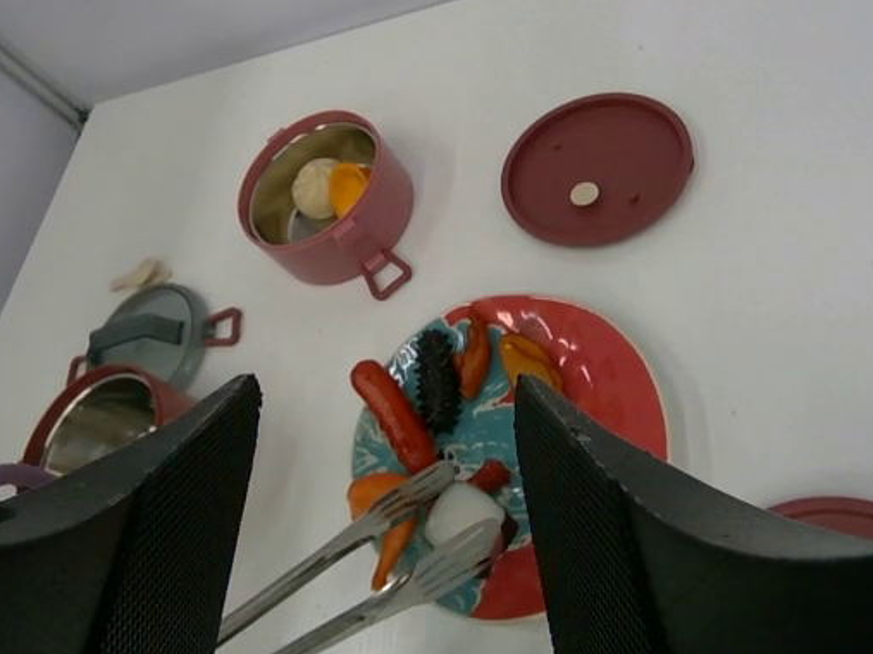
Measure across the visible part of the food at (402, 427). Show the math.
Physical size ≈ 8.6 cm
Opposite edges: (361, 361), (426, 465)
Size in the image = √((426 - 361)² + (465 - 361)²) = 123 px
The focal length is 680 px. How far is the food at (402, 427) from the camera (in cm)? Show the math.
Distance from the camera = focal length × physical size / size in the image = 680 × 8.6 / 123 = 47.5 cm
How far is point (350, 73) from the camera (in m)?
0.734
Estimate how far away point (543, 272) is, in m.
0.509
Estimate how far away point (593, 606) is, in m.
0.090
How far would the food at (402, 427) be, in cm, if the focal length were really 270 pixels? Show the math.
Distance from the camera = focal length × physical size / size in the image = 270 × 8.6 / 123 = 18.9 cm
